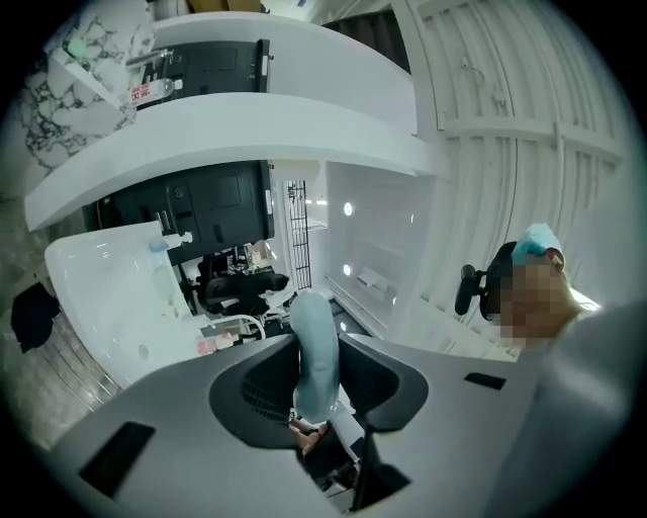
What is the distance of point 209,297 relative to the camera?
109.4cm

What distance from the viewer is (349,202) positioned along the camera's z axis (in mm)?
5905

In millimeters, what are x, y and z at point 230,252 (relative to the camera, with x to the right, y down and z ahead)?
(-836, -63, 1287)

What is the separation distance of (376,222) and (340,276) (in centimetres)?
340.3

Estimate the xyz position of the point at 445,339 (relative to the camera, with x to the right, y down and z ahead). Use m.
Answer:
(1.510, 0.983, 1.445)

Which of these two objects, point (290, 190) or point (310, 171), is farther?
point (290, 190)

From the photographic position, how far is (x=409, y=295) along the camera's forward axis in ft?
5.358

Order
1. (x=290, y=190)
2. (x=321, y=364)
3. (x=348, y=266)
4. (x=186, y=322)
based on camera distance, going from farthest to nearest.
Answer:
(x=348, y=266) > (x=290, y=190) > (x=186, y=322) > (x=321, y=364)

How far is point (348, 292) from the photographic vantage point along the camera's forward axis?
22.582ft

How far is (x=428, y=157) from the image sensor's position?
86.8 centimetres

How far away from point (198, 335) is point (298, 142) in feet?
3.137

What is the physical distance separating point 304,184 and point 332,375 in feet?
21.721

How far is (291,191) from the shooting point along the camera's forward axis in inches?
227.53

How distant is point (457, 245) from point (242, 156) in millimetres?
1837

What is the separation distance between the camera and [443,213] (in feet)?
4.069

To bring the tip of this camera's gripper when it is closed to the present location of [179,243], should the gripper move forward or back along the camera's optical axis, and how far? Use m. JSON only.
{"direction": "forward", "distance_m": 0.327}

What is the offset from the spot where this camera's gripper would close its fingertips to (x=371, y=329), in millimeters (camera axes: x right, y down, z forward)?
(1915, 2668, 5363)

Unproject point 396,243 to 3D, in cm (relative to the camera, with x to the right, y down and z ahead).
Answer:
(229.9, -49.1, 440.4)

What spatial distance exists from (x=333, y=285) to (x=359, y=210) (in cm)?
378.7

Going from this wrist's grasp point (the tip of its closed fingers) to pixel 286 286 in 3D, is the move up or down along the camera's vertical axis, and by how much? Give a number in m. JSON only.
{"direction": "down", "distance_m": 0.196}

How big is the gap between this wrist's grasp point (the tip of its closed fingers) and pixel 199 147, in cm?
62.6

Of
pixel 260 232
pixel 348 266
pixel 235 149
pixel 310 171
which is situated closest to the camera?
pixel 235 149

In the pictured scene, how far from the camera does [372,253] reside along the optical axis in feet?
17.888

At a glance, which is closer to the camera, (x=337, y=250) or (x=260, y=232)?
(x=260, y=232)

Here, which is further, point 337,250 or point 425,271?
point 337,250

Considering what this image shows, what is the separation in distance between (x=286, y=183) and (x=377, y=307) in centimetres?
607.9

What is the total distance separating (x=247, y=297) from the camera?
4.222 ft
